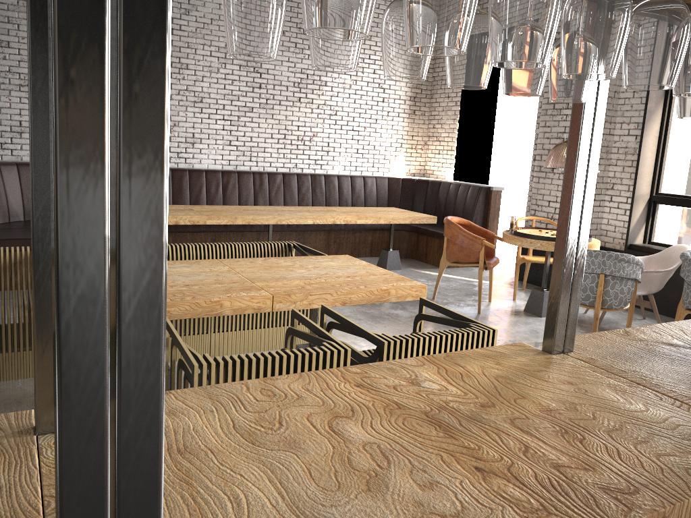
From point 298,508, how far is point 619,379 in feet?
3.08

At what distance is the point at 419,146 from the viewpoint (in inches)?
391

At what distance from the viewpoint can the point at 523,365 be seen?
58.9 inches

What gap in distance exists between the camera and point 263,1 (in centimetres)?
90

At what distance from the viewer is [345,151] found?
30.5ft

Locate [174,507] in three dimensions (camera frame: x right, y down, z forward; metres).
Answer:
(-0.24, 0.36, 0.83)

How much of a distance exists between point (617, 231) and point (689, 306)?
2.33 meters

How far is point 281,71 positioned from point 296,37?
1.78 ft

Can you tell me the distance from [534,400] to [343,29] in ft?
3.05

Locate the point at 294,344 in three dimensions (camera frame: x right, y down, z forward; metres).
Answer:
(-0.26, 0.50, 3.04)

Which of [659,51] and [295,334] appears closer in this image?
[659,51]

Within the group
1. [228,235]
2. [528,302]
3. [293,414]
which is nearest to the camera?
[293,414]

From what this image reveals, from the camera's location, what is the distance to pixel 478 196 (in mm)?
8253

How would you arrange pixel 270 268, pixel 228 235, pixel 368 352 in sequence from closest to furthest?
pixel 368 352 → pixel 270 268 → pixel 228 235

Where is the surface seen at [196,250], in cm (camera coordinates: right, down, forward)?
(-117, 3, 468)

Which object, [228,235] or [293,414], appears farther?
[228,235]

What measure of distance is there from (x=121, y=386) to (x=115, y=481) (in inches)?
3.4

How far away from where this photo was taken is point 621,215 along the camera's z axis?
6837 mm

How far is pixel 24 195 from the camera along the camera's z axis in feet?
22.1

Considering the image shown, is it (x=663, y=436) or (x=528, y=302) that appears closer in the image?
(x=663, y=436)

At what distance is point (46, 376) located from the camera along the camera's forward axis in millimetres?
990

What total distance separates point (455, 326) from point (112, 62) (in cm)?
283

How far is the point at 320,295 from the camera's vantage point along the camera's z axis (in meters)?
3.27
